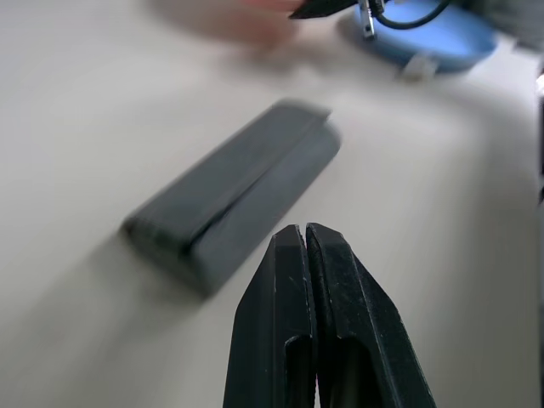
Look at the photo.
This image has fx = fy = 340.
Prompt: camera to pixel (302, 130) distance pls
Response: 22.3cm

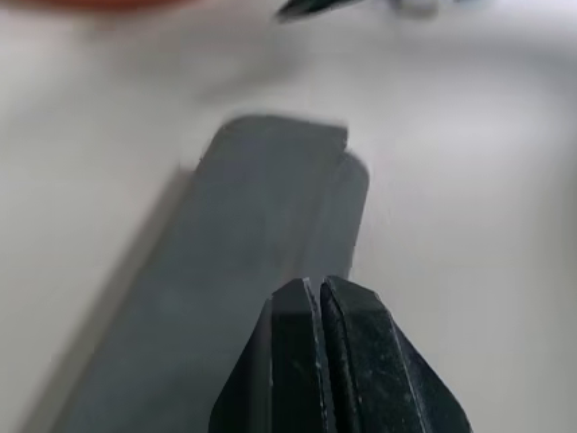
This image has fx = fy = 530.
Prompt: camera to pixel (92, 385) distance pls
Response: 12.2cm

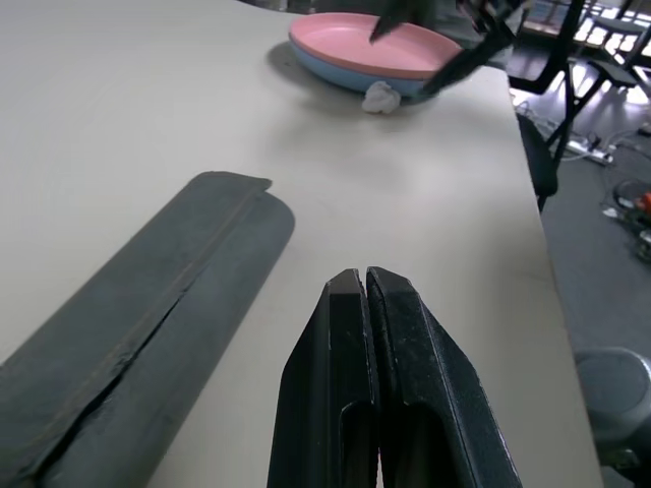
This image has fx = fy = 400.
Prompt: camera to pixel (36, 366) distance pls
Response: 12.2cm

